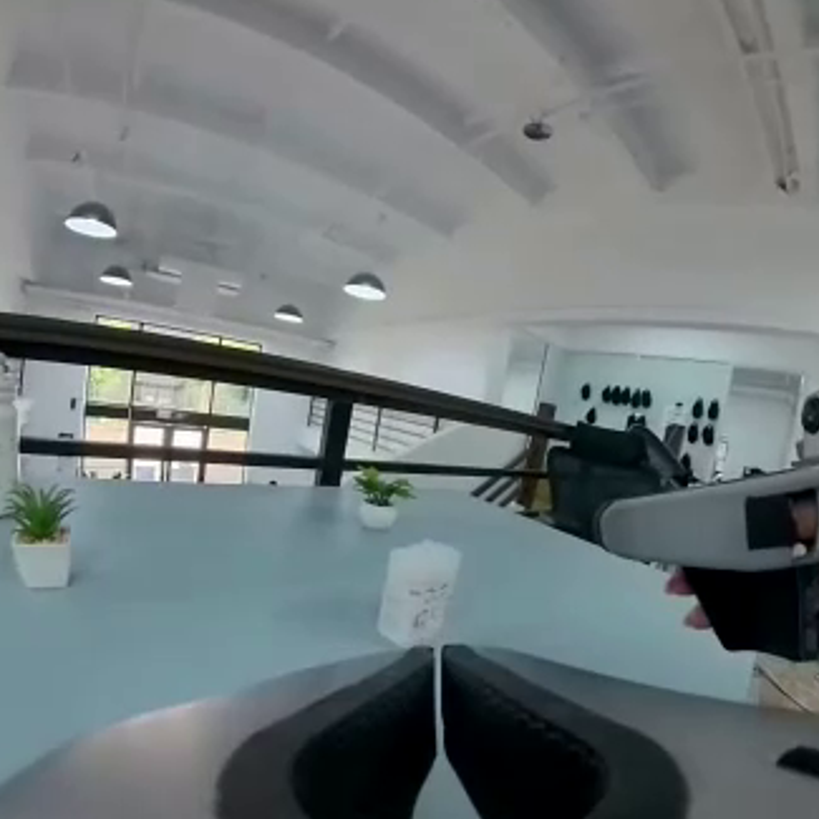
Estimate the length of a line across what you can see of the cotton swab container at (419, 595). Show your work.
True span: about 5.6 cm
Edges: (384, 586), (446, 600)
Span in the image = sqrt((446 - 384)^2 + (600 - 586)^2) = 64 px
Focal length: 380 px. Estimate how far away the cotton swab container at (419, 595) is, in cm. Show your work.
Distance = focal length * true span / span in the image = 380 * 5.6 / 64 = 33.2 cm
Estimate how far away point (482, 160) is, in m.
3.074
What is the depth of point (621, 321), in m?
3.180
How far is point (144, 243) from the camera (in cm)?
430.9
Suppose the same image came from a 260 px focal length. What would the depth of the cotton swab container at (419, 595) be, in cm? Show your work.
Distance = focal length * true span / span in the image = 260 * 5.6 / 64 = 22.8 cm
